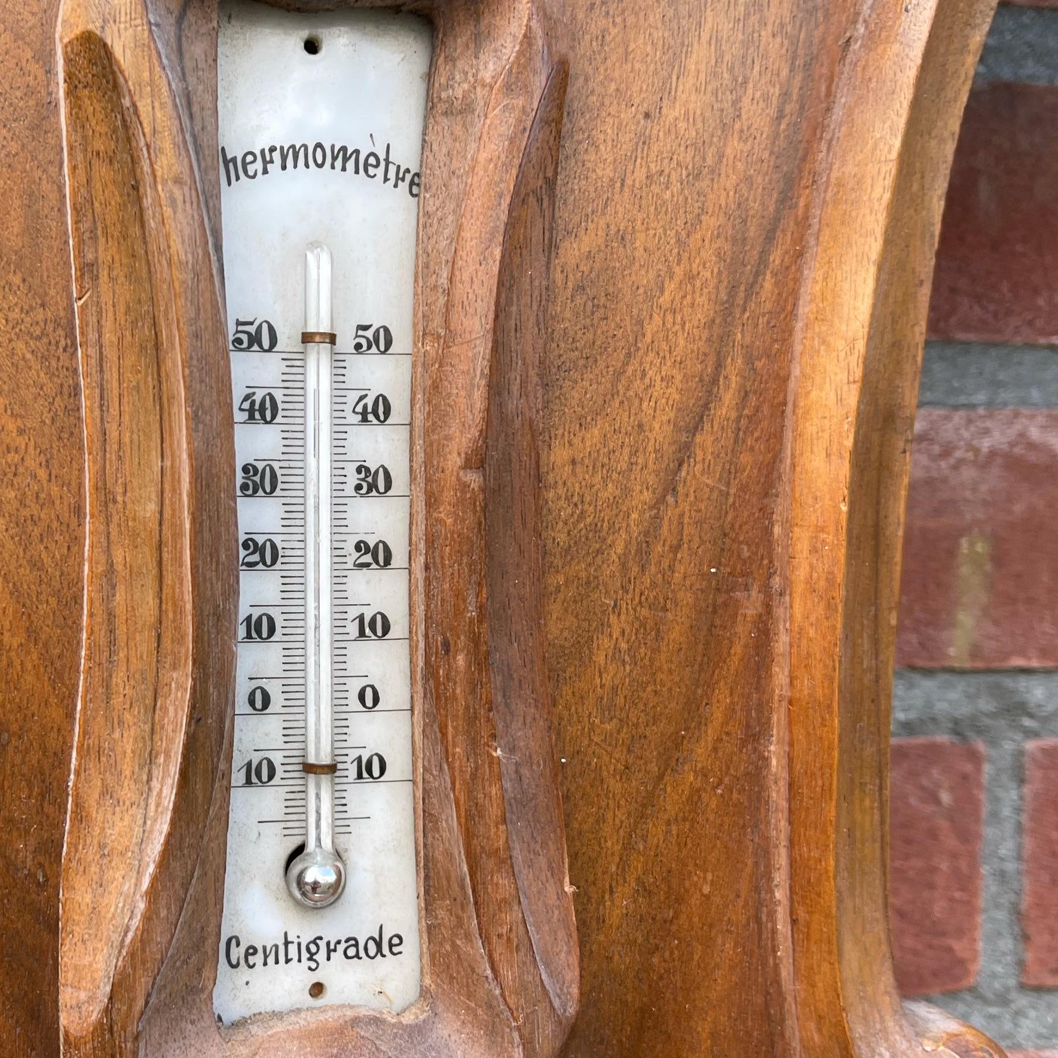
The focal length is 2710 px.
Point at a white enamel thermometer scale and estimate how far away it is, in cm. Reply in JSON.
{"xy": [323, 502], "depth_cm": 44.6}
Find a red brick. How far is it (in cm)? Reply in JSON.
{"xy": [935, 864], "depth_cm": 60.6}
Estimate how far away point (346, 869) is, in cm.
44.8
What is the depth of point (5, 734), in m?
0.434
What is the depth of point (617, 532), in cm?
45.9
